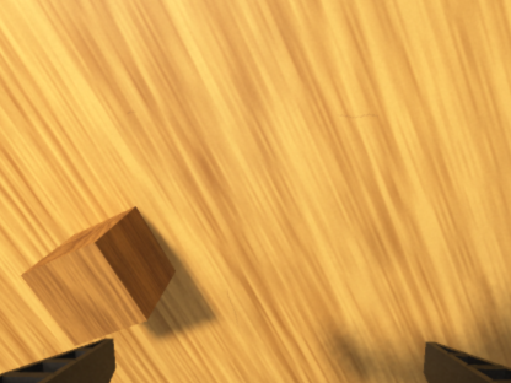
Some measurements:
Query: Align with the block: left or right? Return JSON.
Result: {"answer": "left"}
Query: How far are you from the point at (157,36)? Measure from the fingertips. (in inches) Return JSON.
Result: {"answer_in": 6.9}
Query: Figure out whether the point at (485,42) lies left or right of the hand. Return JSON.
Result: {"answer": "right"}
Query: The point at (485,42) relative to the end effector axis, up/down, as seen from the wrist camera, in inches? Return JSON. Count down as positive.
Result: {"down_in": -4.3}
